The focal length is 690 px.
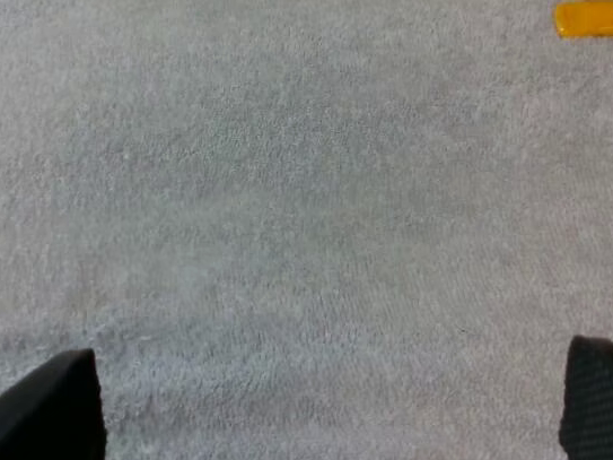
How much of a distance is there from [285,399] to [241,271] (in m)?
0.069

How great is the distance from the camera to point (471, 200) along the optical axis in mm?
329

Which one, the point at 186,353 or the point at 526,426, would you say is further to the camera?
the point at 186,353

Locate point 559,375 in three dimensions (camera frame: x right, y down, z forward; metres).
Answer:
(0.100, 0.057, 0.274)

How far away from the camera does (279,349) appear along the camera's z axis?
30.1cm

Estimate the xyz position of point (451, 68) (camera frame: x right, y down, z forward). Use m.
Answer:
(0.079, -0.089, 0.381)

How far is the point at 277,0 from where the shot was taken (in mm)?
448

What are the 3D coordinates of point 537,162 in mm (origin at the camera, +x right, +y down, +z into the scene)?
(111, -33, 336)

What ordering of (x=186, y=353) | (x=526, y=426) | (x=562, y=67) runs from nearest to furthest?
(x=526, y=426), (x=186, y=353), (x=562, y=67)

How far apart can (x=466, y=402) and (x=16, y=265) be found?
23.4 cm

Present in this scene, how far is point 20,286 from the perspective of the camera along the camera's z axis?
1.136ft

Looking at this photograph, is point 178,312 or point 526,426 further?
point 178,312

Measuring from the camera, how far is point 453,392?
27.8 cm

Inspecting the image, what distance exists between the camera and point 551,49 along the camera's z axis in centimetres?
36.9

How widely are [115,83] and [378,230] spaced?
8.04 inches

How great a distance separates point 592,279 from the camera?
0.295 metres

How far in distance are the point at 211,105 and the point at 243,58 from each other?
0.042 metres

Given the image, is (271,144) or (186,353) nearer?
(186,353)

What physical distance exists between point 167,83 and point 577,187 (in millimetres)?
241

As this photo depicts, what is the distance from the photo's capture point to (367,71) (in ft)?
1.293

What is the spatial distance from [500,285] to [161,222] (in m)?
0.170

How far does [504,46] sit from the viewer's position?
378 millimetres

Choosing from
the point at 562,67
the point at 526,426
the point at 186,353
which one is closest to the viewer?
the point at 526,426
